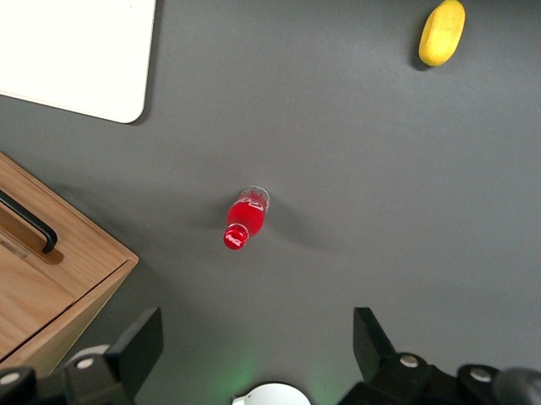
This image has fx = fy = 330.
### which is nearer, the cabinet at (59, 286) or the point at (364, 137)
The cabinet at (59, 286).

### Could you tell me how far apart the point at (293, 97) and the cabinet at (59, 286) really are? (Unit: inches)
17.5 in.

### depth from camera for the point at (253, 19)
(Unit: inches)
19.7 in.

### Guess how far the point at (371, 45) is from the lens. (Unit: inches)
19.8 in.

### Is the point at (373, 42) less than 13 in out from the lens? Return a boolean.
False

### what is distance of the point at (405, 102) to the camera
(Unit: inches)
20.6 in.

